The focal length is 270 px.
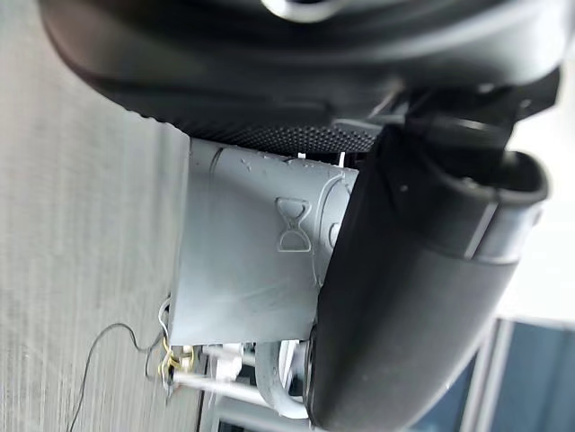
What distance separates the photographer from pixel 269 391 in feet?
0.29

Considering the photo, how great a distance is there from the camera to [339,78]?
44 millimetres

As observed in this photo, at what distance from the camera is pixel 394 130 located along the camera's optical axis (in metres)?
0.05

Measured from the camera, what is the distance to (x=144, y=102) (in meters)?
0.05

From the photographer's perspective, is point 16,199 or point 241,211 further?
point 16,199

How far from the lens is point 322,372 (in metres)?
0.07

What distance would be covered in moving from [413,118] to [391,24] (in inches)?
0.62

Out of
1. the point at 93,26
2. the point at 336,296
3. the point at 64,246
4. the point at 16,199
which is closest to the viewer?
the point at 93,26

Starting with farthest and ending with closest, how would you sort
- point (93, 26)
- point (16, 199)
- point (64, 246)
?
point (64, 246) > point (16, 199) > point (93, 26)

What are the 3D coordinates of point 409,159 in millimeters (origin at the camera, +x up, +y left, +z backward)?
(12, -19, -46)

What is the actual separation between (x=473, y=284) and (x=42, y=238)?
1.11 meters

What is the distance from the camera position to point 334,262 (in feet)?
0.21

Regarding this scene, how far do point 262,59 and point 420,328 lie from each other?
0.177ft

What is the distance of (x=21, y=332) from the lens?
2.564 feet

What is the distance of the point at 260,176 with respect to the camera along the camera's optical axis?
0.257ft

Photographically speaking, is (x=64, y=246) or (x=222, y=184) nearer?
(x=222, y=184)

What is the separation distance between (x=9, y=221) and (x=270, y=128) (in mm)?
1002

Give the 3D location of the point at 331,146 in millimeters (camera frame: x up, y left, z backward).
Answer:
(23, -9, -75)

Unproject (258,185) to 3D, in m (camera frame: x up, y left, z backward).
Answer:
(0.012, 0.012, -0.078)

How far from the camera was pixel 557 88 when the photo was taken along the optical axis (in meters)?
0.04

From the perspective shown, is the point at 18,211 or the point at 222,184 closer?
the point at 222,184

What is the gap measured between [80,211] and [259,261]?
1124 mm

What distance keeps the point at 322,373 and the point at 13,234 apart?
1027 millimetres
